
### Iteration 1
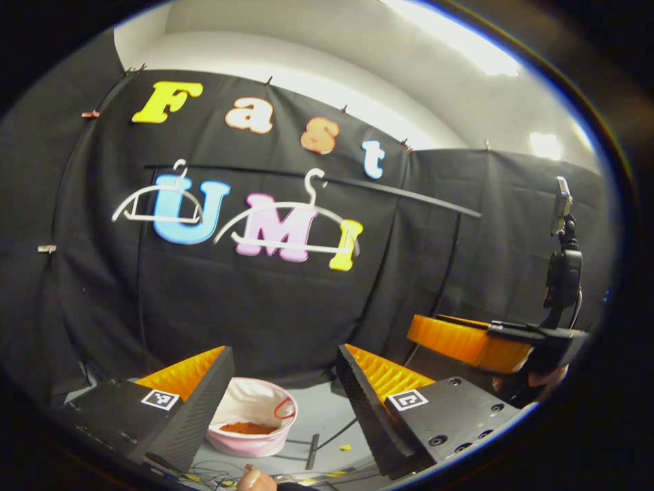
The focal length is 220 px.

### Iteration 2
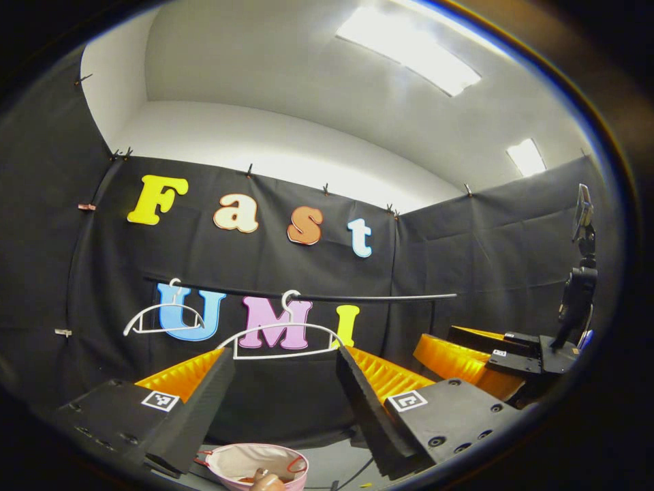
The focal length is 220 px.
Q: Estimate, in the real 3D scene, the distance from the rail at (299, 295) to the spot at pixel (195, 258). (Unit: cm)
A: ~64.8 cm
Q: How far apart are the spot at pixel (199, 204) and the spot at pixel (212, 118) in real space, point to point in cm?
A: Around 138.1 cm, point to point.
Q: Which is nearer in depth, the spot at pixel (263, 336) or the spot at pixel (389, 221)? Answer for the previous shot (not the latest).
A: The spot at pixel (263, 336), by the look of it.
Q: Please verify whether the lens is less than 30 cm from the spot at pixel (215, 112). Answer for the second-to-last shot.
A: no
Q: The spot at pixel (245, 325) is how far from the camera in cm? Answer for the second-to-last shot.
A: Estimated at 95.4 cm.
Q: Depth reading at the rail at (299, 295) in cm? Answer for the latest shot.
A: Maybe 50.2 cm.
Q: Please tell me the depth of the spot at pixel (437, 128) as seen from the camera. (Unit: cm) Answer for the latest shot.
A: 191.0 cm from the camera.
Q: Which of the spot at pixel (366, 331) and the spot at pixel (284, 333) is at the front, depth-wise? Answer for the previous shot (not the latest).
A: The spot at pixel (284, 333) is closer.
